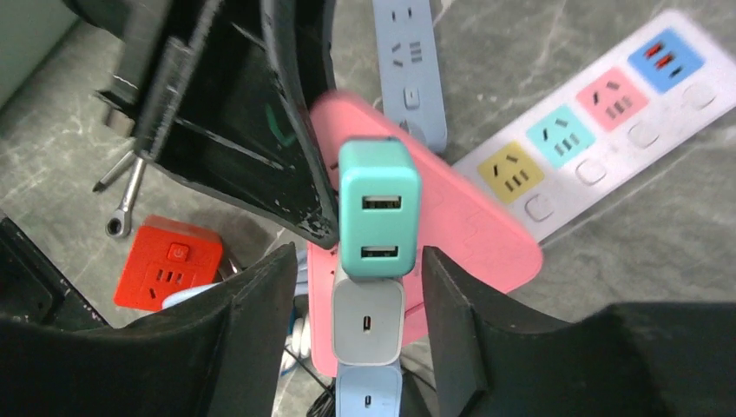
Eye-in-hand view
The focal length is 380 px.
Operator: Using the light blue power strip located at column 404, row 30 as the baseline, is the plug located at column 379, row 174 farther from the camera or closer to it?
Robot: closer
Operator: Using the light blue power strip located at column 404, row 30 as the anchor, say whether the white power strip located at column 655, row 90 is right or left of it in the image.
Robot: right
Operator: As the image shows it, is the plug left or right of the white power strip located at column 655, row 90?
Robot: left
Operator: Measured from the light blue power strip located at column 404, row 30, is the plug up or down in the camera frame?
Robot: down
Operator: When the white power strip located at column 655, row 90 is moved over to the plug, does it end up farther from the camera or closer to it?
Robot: closer
